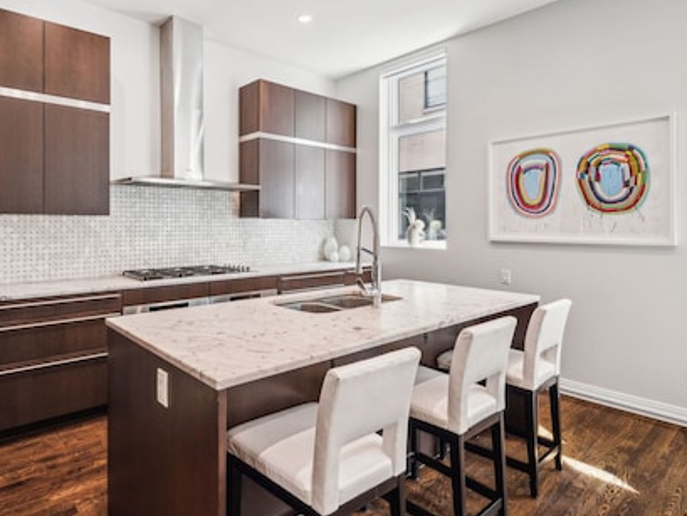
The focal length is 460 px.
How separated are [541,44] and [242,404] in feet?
11.8

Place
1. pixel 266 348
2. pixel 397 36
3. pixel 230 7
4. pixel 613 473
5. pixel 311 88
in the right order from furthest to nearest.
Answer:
1. pixel 311 88
2. pixel 397 36
3. pixel 230 7
4. pixel 613 473
5. pixel 266 348

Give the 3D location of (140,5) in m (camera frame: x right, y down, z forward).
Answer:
(-1.60, -1.99, 3.26)

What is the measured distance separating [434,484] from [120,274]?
264 cm

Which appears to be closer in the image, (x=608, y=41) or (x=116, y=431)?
(x=116, y=431)

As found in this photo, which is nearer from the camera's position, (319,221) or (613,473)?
(613,473)

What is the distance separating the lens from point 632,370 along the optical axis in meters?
3.57

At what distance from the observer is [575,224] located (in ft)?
12.1

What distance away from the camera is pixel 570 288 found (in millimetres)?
3775

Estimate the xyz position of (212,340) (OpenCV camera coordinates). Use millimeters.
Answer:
(-483, 295, 1619)

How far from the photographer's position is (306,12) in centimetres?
359

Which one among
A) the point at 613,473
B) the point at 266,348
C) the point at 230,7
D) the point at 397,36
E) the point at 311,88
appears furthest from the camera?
the point at 311,88

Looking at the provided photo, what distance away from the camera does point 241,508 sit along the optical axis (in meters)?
1.62

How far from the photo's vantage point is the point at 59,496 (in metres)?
2.07

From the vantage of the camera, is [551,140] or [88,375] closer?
[88,375]

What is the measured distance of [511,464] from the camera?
2.44 metres

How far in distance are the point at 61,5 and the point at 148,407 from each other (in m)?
3.18

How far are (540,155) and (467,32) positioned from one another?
1.31 metres

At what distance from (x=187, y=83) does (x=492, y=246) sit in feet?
9.65

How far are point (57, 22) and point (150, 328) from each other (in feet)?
8.93

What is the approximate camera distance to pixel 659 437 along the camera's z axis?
317 centimetres

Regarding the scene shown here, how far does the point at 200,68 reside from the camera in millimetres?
3699

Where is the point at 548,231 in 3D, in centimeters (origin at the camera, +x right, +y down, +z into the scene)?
(154, -23, 380)
